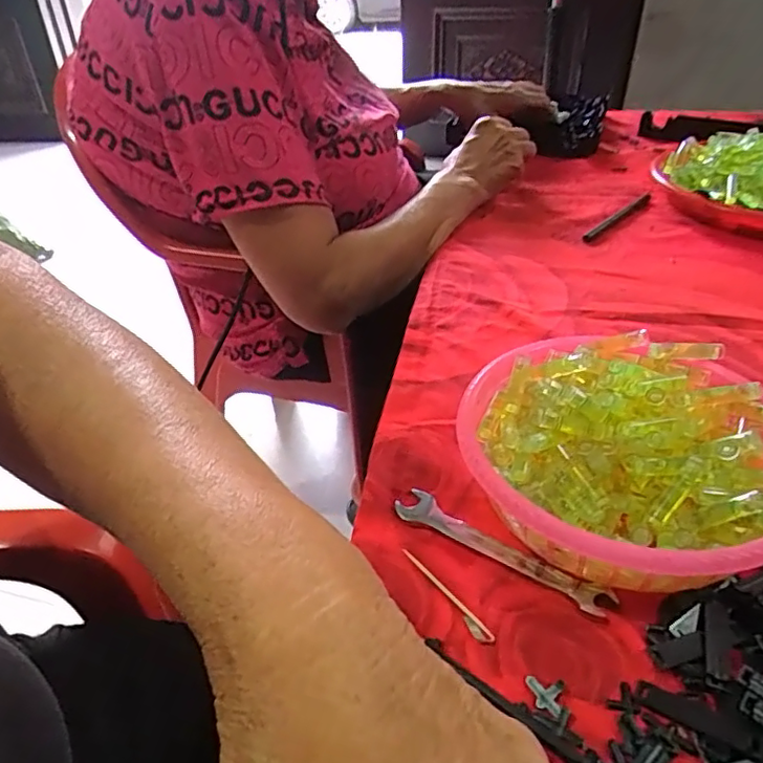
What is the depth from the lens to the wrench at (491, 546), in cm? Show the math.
Edges: (394, 503), (603, 609)
Actual size parallel to the image plane ≈ 12.2 cm
Apparent size = √((603 - 394)² + (609 - 503)²) = 234 px
Focal length ≈ 610 px
Depth = focal length × actual size / apparent size = 610 × 12.2 / 234 = 31.8 cm
